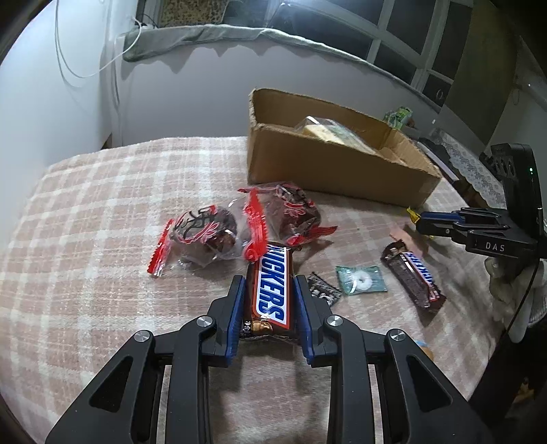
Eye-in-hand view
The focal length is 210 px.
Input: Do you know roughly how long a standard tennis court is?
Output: A standard tennis court is about 23.8 metres long.
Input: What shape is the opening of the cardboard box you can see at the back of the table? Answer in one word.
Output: Rectangular
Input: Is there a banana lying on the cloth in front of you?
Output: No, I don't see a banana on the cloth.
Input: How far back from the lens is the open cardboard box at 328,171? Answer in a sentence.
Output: I'd say 20 cm.
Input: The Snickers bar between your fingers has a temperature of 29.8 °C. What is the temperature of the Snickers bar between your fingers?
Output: The Snickers bar's temperature is 29.8 °C.
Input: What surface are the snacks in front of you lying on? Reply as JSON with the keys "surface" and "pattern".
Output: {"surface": "tablecloth", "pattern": "plaid"}
